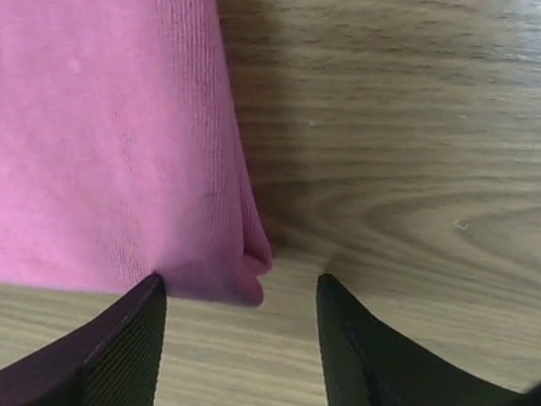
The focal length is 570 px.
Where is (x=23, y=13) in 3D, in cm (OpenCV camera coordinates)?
(-4.7, -3.6, 10.7)

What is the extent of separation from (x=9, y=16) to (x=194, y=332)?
0.353 ft

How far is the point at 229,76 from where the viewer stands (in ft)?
0.370

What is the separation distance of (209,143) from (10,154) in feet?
0.165

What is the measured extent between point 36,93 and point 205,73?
0.039 meters

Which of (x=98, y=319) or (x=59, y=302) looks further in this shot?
(x=59, y=302)

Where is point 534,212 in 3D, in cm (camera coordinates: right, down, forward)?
(5.5, 0.2, 11.9)

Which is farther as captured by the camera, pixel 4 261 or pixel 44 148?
pixel 4 261

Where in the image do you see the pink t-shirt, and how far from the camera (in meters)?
(0,70), 0.116 meters

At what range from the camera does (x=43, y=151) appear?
0.417ft

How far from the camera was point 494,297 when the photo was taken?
138 mm

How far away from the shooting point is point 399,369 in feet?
0.280

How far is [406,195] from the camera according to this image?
12.3 centimetres

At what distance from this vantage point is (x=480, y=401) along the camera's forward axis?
6.9cm

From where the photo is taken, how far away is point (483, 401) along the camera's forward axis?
0.068m

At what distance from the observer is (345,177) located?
0.124 m

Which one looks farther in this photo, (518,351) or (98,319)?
(518,351)

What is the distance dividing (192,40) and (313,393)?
129mm
